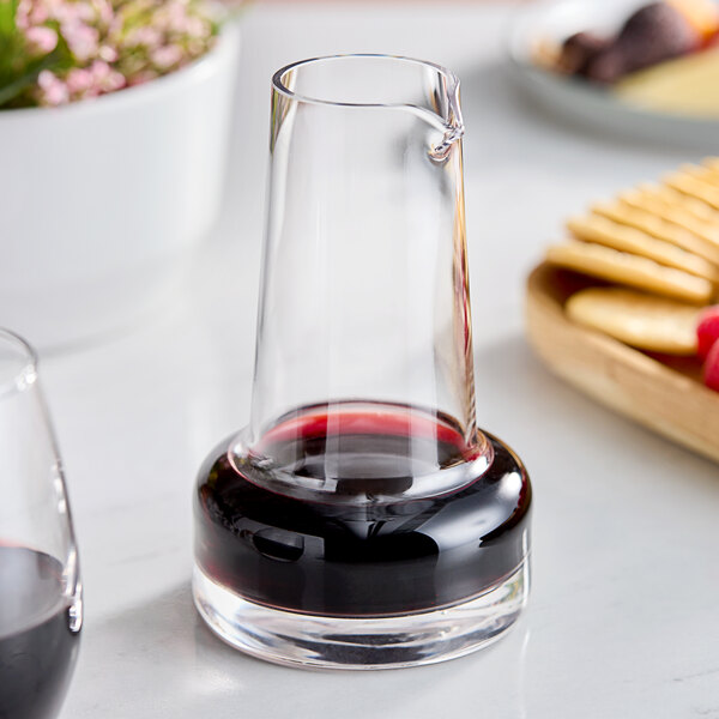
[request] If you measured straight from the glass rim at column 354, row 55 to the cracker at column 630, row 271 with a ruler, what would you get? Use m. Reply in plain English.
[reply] Close to 0.226 metres.
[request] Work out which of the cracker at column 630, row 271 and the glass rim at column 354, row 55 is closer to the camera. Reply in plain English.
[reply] The glass rim, by the look of it.
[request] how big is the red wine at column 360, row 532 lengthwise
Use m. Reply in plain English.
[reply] around 0.091 metres
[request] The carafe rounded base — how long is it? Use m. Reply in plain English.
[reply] Somewhere around 0.085 metres.
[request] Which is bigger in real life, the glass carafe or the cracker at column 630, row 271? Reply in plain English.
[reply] The glass carafe is the bigger object.
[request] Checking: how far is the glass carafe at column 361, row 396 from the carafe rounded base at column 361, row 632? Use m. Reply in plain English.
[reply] About 0.065 metres.
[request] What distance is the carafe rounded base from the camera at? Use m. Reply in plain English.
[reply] The camera is 0.540 metres from the carafe rounded base.
